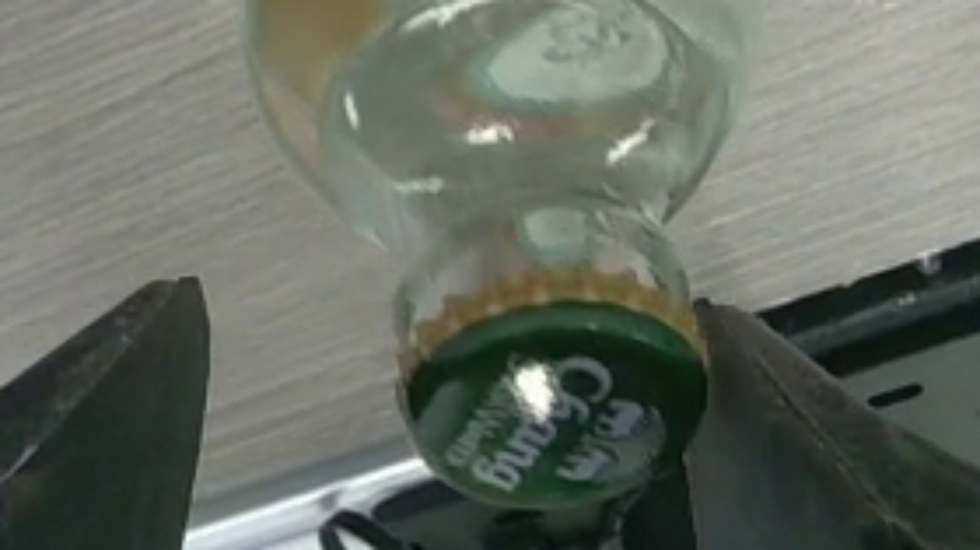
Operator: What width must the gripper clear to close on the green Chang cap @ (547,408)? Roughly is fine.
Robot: Roughly 0.03 meters.
